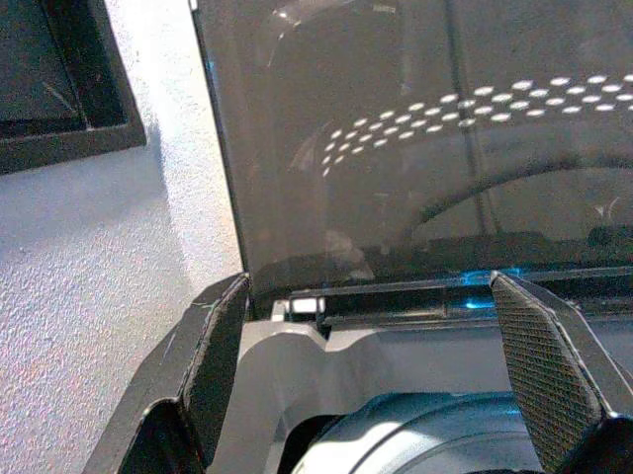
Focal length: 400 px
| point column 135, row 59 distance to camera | 41.7 cm. |
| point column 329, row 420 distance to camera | 37.4 cm. |
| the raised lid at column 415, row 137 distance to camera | 28.8 cm. |
